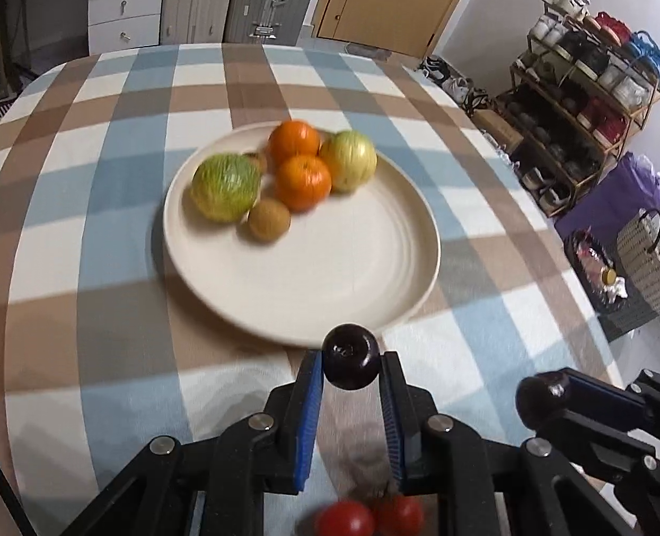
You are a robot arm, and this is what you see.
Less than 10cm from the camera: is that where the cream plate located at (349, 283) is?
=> No.
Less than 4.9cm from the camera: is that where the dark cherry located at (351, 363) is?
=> No.
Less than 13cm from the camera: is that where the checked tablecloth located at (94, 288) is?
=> No.
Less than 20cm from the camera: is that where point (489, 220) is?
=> No.
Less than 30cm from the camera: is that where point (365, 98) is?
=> No.
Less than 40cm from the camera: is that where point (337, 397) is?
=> Yes.
